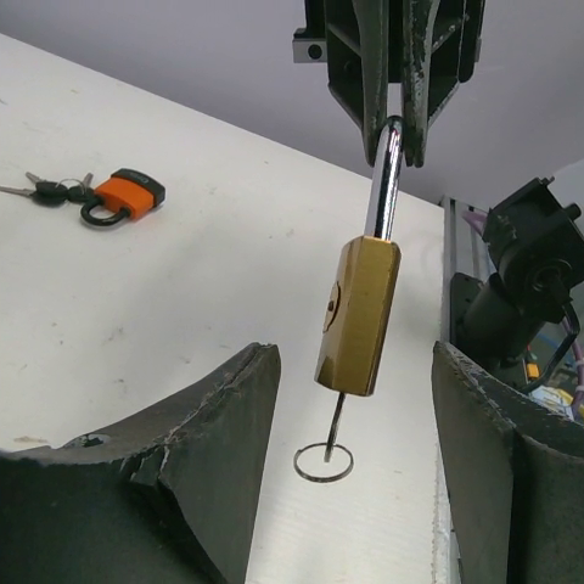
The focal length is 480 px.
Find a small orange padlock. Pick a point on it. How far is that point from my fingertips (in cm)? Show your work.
Where the fingertips would meet: pixel (352, 354), depth ≈ 14.9 cm
Small orange padlock: pixel (130, 194), depth ≈ 40.9 cm
Ahead = object depth − fingertip depth = 40.9 − 14.9 = 26.0 cm
Right of the fingertips ≈ -19.1 cm
Down from the fingertips ≈ -10.7 cm
Total distance = √(ahead² + right² + down²) = √(26.0² + (-19.1)² + (-10.7)²) = 34.0 cm
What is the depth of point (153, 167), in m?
0.492
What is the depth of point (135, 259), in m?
0.380
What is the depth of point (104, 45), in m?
0.640
